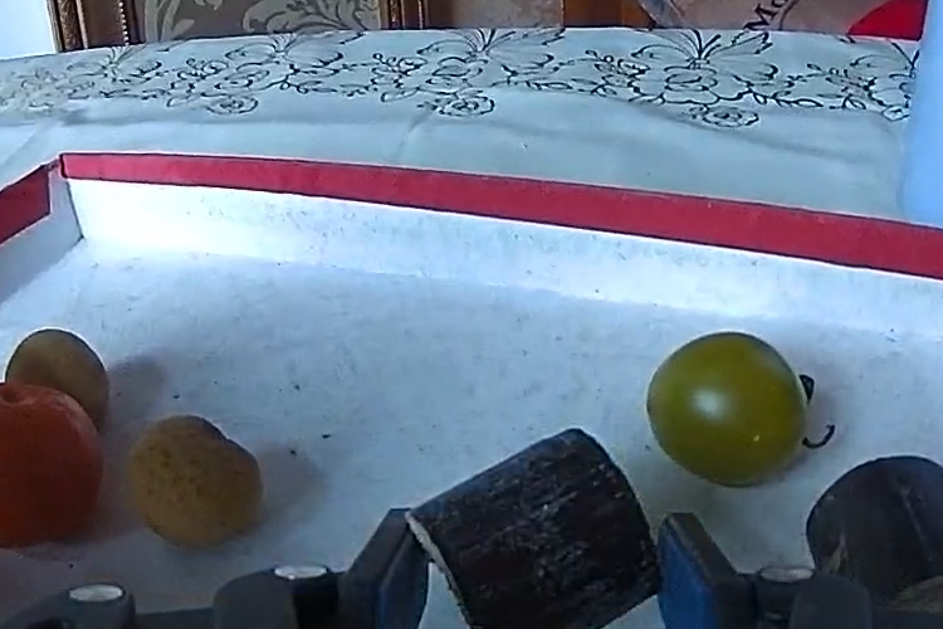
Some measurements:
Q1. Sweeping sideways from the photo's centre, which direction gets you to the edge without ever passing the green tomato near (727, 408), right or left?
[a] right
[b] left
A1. [b] left

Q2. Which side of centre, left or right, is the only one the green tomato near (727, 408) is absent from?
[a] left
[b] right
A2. [a] left

